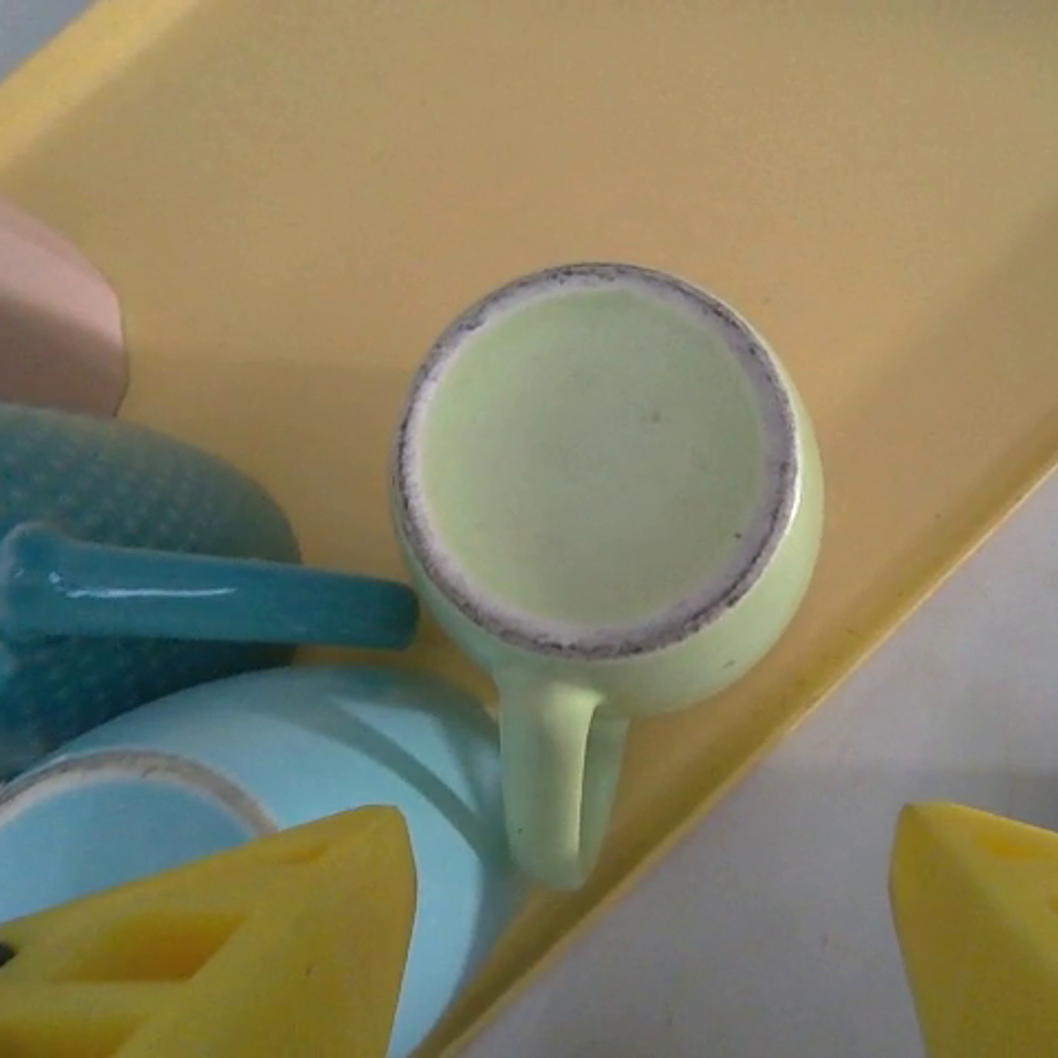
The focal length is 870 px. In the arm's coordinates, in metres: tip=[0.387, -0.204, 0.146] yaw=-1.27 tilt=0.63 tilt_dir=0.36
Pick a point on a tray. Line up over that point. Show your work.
Tray: pixel (990, 221)
Where the gripper would land: (672, 759)
Error right in the image ≈ 0.088 m
Error up in the image ≈ 0.139 m
Image right, in the arm's axes = (cos(yaw), sin(yaw)) = (cos(-1.27), sin(-1.27)) = (0.296, -0.955)
Image up, in the arm's axes = (-sin(yaw), cos(yaw)) = (0.955, 0.296)
Move = error right * image right + error up * image up = 0.088 * (0.296, -0.955) + 0.139 * (0.955, 0.296) = (0.159, -0.043) m
Target = tip + move = (0.387, -0.204) + (0.159, -0.043) = (0.546, -0.247) m
Length of the move = sqrt(0.159^2 + (-0.043)^2) = 0.165 m
Lined up to begin with (within 0.02 m)? 0.165 >= 0.02, so no
